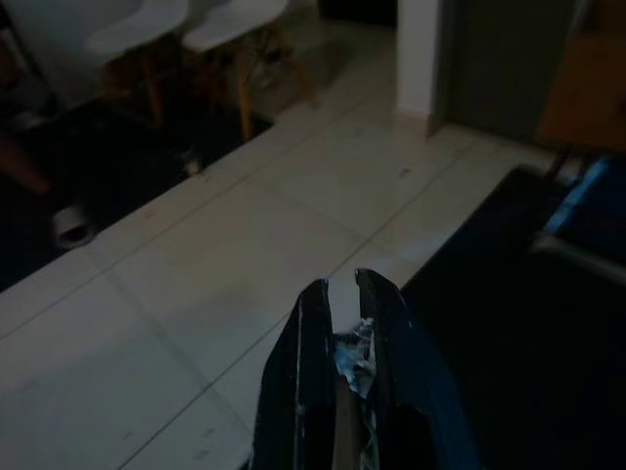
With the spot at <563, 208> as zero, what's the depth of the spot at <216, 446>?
-0.217 metres
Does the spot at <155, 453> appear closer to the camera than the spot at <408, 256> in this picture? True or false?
True
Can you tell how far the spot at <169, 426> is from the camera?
0.870 metres
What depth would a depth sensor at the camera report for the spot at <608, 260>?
0.926 metres
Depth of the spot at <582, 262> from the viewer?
0.932 metres
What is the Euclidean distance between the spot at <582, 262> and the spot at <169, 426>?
1.008 metres
